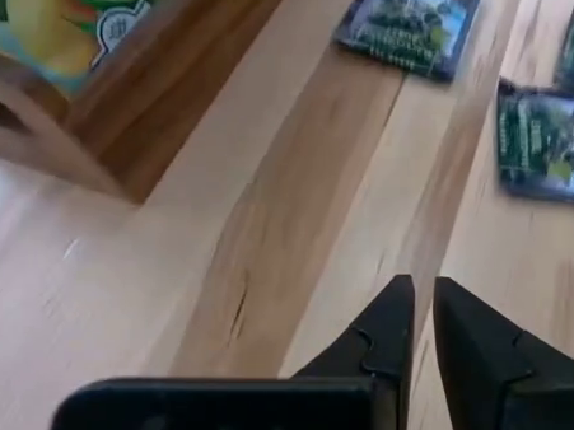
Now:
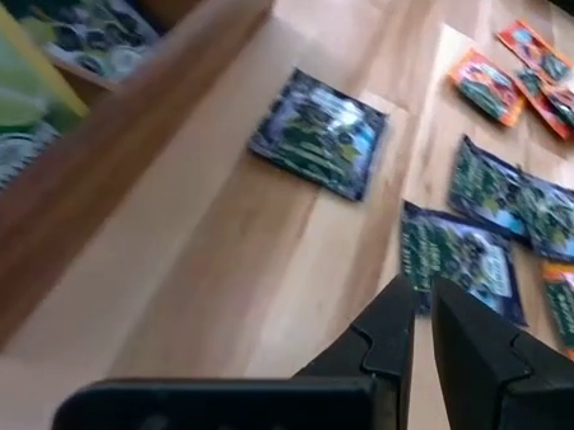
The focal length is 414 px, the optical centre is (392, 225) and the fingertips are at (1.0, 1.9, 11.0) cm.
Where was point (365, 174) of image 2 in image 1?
[456, 55]
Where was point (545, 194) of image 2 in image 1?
out of view
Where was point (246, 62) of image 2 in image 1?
out of view
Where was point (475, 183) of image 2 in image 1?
out of view
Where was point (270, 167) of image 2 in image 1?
[355, 57]
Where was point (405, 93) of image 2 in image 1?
out of view
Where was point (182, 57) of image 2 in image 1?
out of view
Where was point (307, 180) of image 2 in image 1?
[393, 66]
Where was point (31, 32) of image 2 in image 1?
out of view
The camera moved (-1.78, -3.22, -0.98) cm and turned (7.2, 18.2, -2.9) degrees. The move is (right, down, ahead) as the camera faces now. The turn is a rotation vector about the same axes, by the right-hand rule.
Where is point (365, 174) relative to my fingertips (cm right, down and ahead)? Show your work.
In image 1: (456, 55)
Lens distortion: small
Corrected for the turn = (456, 55) rotated by (-7.2, -18.2, 2.9) degrees = (330, 114)
Disparity in y = 114 - 174 = -60 px
Pixels from centre = 114 - 225 = -111 px
Depth = (focal length * move down - pixels from centre * move ahead) / disparity = (414 * (-3.22) - (-111) * (-0.98)) / (-60) = (-1333.08 - 108.78) / (-60) = -1441.86 / (-60) = 24.0 cm
Right of the camera = (x - centre x) * depth / focal length = (365 - 392) * 24.0 / 414 = -1.6 cm
Down from the camera = (y - centre y) * depth / focal length = (174 - 225) * 24.0 / 414 = -3.0 cm
Offset = (right, down, depth) - fingertips = (-1.6, -3.0, 24.0) - (1.0, 1.9, 11.0) = (-2.6, -4.9, 13.0) cm
Would closing now pinch that exact spot? no
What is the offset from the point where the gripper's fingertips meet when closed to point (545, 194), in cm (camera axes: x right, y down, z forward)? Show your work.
In image 1: out of view, so can't triangulate
Estimated depth ≈ 28.9 cm
Right of the camera = (x - centre x) * depth / focal length = (545 - 392) * 28.9 / 414 = 10.7 cm
Down from the camera = (y - centre y) * depth / focal length = (194 - 225) * 28.9 / 414 = -2.2 cm
Offset = (right, down, depth) - fingertips = (10.7, -2.2, 28.9) - (1.0, 1.9, 11.0) = (9.7, -4.1, 17.9) cm
Would closing now pinch that exact spot? no
